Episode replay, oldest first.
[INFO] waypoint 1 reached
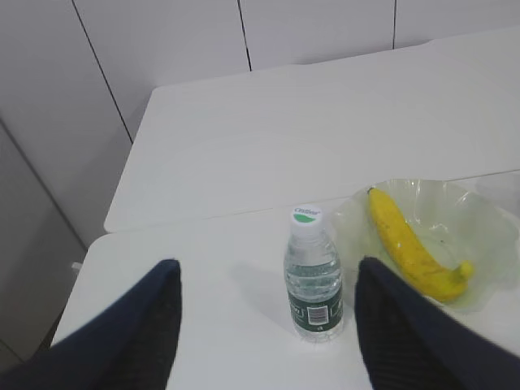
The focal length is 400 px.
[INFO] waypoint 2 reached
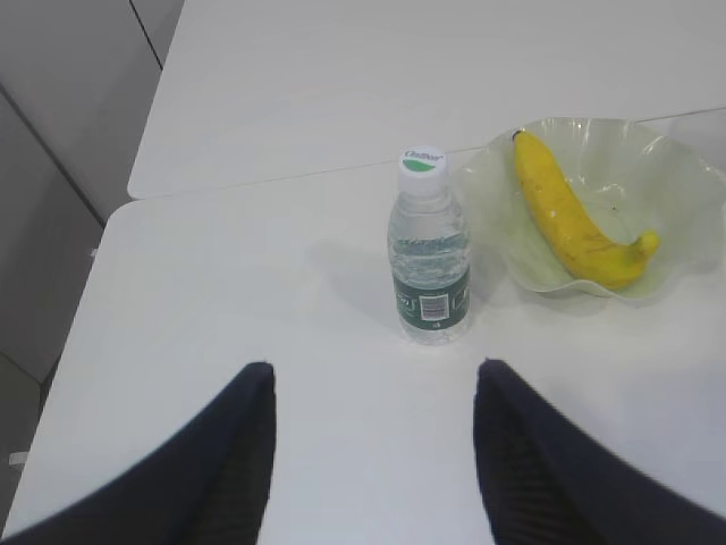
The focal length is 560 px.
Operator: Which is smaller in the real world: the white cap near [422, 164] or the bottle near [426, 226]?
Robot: white cap
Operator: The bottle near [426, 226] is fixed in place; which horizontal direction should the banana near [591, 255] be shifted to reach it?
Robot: left
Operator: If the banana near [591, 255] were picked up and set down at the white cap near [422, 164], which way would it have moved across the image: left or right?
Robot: left
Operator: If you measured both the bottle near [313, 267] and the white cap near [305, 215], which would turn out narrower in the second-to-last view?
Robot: white cap
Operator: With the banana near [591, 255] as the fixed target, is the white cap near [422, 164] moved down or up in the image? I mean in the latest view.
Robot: down
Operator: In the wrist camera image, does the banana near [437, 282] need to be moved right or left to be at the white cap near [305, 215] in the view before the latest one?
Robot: left
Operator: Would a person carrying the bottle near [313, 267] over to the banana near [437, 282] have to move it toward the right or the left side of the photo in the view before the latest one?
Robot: right
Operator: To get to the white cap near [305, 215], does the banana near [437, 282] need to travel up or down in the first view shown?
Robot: up
